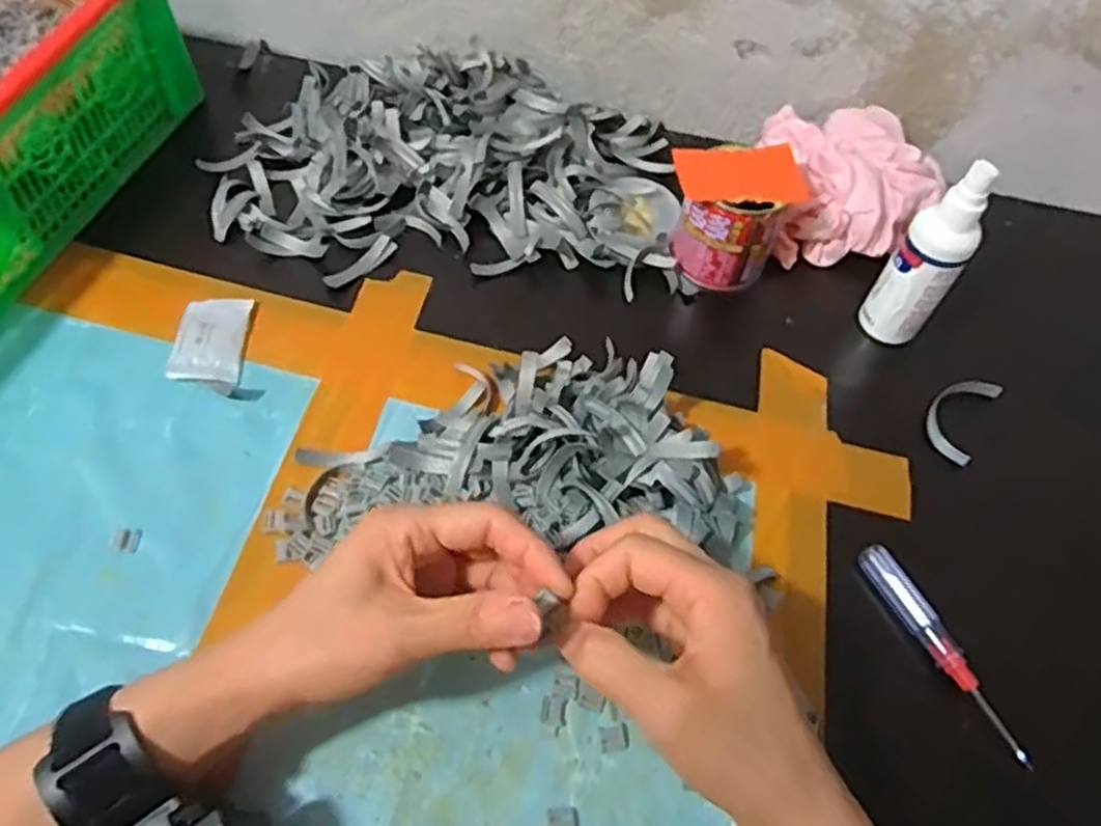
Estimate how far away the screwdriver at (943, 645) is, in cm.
39.9
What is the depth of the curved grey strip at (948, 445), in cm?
49.5
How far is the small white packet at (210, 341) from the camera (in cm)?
47.4
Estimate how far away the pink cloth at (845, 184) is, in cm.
56.5
